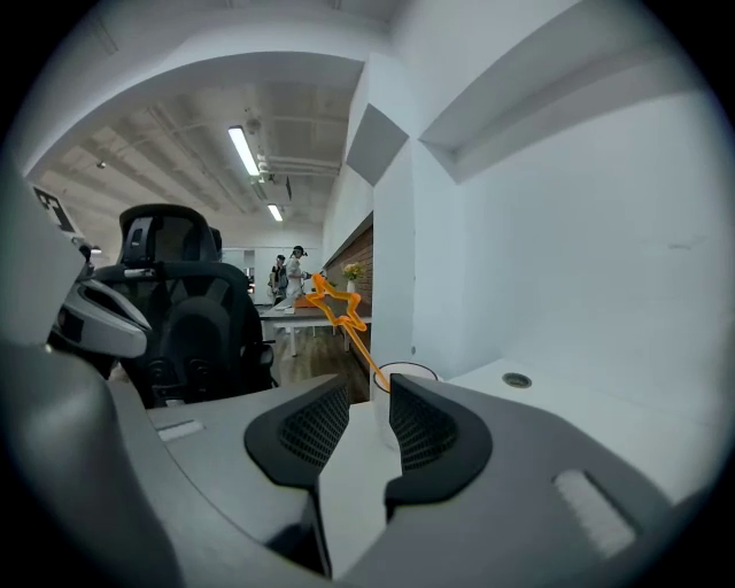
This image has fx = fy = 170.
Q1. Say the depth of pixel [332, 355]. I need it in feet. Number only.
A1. 6.8

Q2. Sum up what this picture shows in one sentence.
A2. A wrist-camera view shows an open gripper in front of a cup holding an orange star-shaped stick, with an office room behind it.

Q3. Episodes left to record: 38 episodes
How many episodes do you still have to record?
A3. There are 38 episodes left to record.

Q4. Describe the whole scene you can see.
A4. A gripper with two dark, textured fingers is open over a white surface, with a white dark-rimmed cup just beyond it and an orange star-shaped wand leaning out of the cup. A black office chair stands to the left, and white walls rise on the right. In the background, people stand near a table with flowers in a room lit by ceiling lights.

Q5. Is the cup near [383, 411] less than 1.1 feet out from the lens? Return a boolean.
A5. true

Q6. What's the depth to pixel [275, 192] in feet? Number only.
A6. 10.1

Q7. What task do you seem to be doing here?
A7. Handling a star stick and a cup

